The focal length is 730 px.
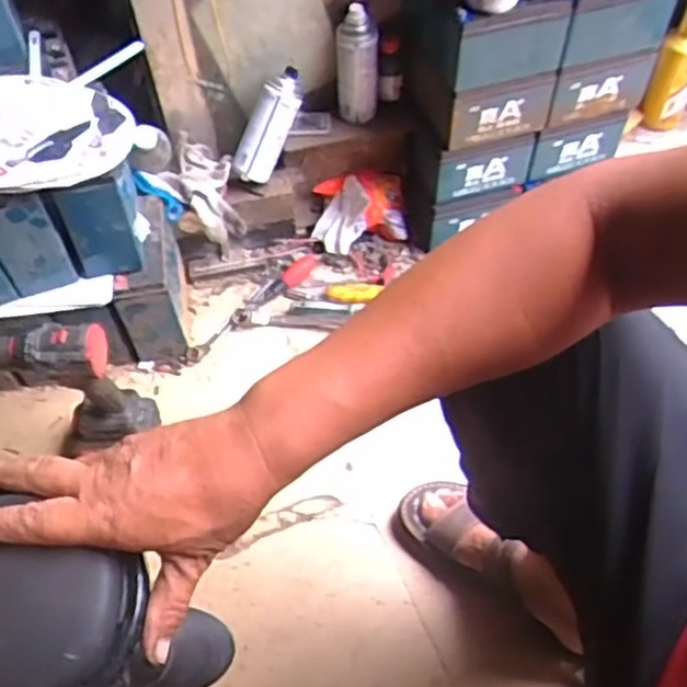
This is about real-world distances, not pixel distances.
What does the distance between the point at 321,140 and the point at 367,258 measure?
8.08 inches

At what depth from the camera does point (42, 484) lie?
431 millimetres

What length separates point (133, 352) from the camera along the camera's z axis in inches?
42.79

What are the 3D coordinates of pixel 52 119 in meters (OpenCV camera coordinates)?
(-0.358, -0.274, 0.892)

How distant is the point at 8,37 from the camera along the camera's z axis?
95.0cm

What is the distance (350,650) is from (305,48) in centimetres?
87.5

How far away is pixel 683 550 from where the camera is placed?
0.473 m

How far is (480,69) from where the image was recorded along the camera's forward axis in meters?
0.989

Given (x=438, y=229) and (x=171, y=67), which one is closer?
(x=171, y=67)

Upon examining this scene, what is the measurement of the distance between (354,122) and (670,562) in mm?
875

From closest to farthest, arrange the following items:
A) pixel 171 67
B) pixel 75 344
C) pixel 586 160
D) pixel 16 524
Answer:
pixel 16 524, pixel 75 344, pixel 171 67, pixel 586 160

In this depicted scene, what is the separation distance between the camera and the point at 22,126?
88.0 centimetres

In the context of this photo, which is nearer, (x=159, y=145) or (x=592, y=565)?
(x=592, y=565)

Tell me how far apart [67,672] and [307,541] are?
0.567m

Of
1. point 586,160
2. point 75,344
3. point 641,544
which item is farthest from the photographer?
point 586,160

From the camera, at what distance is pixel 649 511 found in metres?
0.483

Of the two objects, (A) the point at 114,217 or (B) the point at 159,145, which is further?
(B) the point at 159,145

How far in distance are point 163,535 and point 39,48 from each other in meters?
0.843

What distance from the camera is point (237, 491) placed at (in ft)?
1.347

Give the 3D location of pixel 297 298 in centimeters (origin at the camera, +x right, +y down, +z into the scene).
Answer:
(-7.4, -7.2, 117.4)

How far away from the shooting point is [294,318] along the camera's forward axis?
1.138m

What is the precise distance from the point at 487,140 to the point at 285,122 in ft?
0.994

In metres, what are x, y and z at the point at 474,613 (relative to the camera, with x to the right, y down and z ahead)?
(0.158, 0.324, 0.874)
